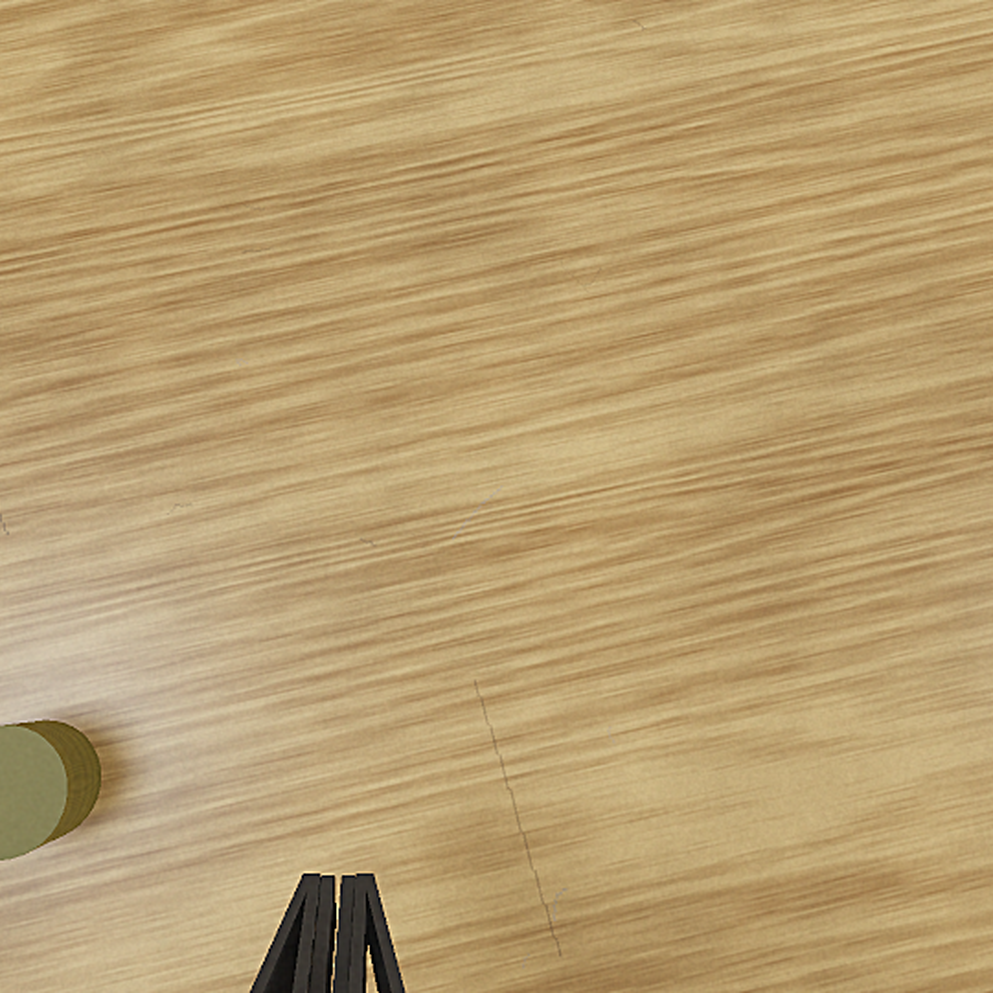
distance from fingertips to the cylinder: 0.086 m
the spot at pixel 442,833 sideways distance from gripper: right 0.021 m
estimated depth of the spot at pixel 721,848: 0.230 m
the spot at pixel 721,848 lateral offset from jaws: right 0.088 m
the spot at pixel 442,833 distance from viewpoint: 0.231 m
